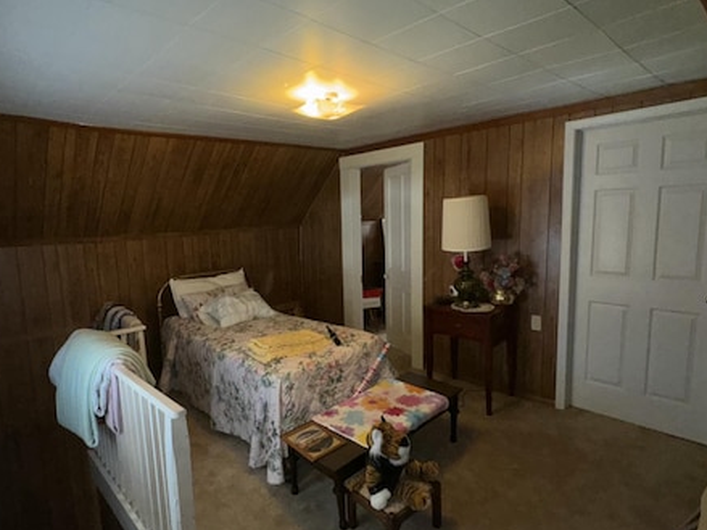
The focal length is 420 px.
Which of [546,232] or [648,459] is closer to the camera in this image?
[648,459]

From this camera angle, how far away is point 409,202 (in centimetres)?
401

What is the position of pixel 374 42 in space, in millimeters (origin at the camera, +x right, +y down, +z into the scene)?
(76, -926, 1758)

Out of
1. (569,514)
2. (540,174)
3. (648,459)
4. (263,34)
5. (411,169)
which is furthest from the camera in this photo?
(411,169)

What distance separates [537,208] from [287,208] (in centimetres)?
248

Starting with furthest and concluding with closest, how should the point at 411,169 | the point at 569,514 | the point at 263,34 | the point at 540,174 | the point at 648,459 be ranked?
the point at 411,169, the point at 540,174, the point at 648,459, the point at 569,514, the point at 263,34

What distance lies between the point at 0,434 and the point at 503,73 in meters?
4.24

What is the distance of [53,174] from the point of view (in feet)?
9.04

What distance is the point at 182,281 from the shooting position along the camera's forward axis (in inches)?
146

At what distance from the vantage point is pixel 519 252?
3.33 m

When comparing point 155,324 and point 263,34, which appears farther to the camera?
point 155,324

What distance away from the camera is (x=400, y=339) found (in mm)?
4403

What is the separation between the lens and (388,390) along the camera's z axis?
2.60 m

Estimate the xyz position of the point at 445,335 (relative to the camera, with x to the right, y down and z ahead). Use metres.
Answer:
(0.74, 0.59, 3.54)

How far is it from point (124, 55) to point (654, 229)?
10.4 feet

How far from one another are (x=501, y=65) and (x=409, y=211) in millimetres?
1958

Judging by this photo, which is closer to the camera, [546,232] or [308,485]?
[308,485]

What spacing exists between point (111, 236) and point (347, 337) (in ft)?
7.37

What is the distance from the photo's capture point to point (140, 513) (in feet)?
6.45

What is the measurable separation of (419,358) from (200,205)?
8.20ft

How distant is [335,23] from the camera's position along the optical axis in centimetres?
156

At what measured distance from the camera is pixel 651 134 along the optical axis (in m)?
2.82

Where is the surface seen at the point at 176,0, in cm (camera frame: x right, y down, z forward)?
(-59, -87, 132)
